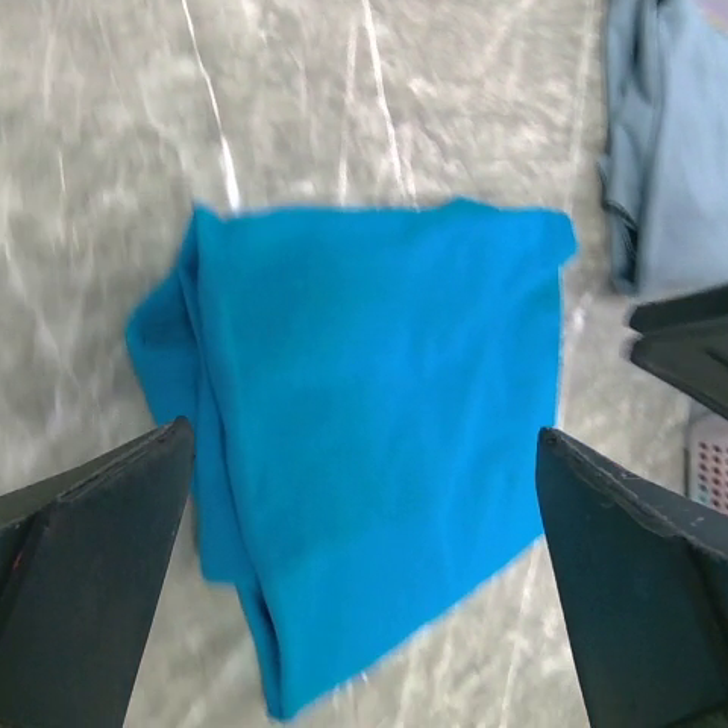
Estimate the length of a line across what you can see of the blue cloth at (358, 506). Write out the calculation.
True size ≈ 21.9 cm
Endpoints: (349, 211), (363, 669)
Apparent size = √((363 − 349)² + (669 − 211)²) = 458 px
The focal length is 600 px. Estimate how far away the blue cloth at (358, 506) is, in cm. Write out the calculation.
Distance from the camera = focal length × true size / apparent size = 600 × 21.9 / 458 = 28.7 cm
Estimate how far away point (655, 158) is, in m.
0.436
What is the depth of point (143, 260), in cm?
23.6
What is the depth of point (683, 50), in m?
0.439
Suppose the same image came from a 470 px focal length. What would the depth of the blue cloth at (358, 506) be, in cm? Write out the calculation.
Distance from the camera = focal length × true size / apparent size = 470 × 21.9 / 458 = 22.5 cm
